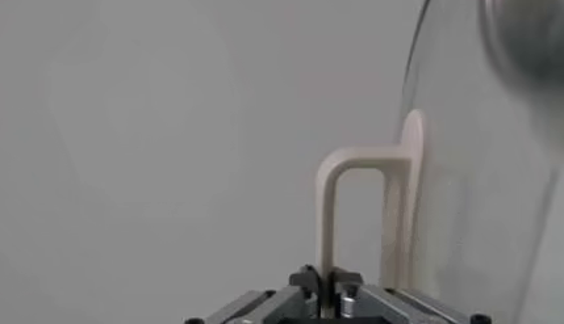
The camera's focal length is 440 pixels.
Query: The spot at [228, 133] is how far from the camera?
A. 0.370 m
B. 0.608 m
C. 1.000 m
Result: B.
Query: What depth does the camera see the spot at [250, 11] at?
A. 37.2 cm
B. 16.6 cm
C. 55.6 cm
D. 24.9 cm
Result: C.
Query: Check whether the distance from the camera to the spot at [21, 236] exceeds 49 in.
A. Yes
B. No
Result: B.
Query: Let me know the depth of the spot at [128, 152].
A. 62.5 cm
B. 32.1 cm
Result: A.
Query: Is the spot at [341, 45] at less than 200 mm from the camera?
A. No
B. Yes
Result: A.
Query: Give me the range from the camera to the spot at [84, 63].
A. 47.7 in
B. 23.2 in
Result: B.
